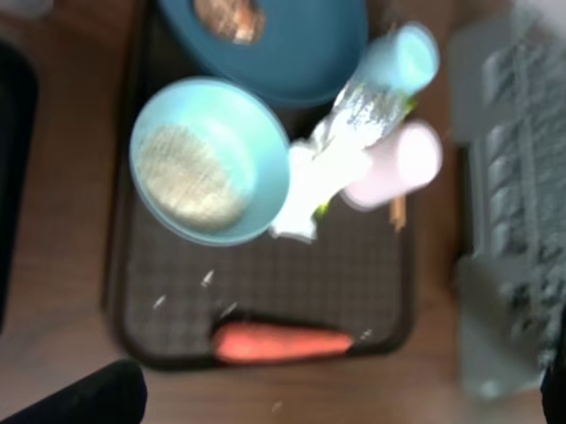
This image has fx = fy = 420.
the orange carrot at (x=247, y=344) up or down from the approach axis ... down
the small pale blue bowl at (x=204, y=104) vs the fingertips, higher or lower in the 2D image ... higher
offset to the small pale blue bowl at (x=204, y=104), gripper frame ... left: 108 mm / up: 21 mm / forward: 259 mm
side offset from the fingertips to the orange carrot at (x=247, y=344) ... left: 77 mm
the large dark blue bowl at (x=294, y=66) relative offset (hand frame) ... left: 52 mm / up: 39 mm / forward: 365 mm
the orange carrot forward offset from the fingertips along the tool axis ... 184 mm
